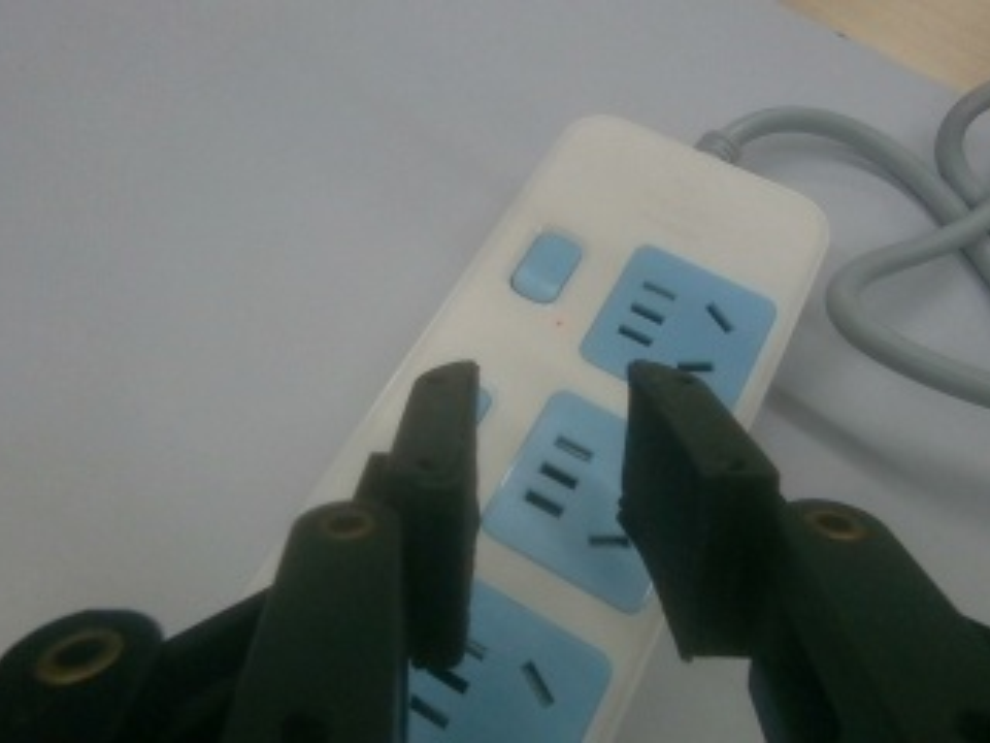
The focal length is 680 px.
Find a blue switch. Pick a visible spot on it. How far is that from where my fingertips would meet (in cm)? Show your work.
Where the fingertips would meet: pixel (547, 410), depth: about 11.2 cm
Blue switch: pixel (546, 267), depth: about 15.4 cm
Forward = object depth - fingertip depth = 15.4 - 11.2 = 4.2 cm
Right of the fingertips: about 0.3 cm
Down from the fingertips: about -3.0 cm
Straight-line distance = sqrt(forward^2 + right^2 + down^2) = sqrt(4.2^2 + 0.3^2 + (-3.0)^2) = 5.2 cm
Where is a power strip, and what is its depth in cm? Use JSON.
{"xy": [648, 258], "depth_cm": 15.5}
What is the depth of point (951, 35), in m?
0.241
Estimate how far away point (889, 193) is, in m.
0.201
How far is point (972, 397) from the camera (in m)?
0.138
